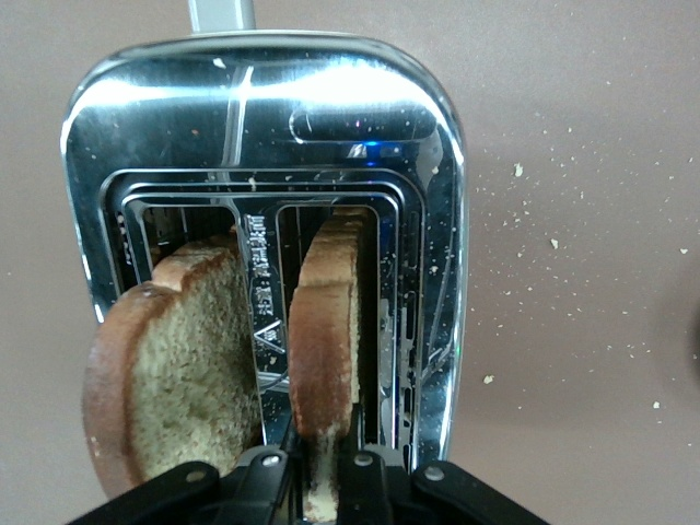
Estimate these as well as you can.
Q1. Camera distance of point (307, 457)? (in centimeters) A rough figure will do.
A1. 13 cm

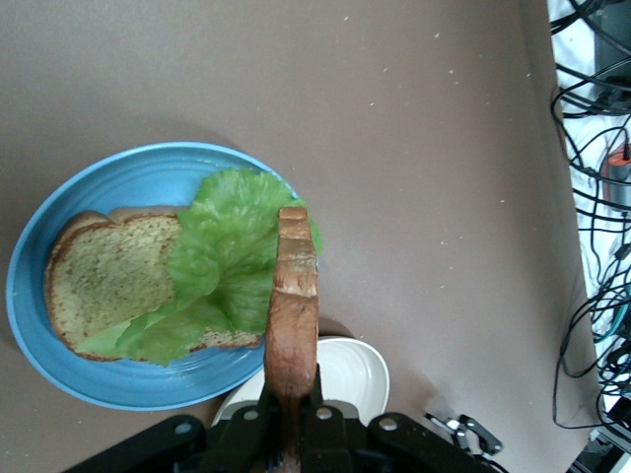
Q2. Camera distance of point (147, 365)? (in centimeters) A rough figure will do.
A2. 28 cm

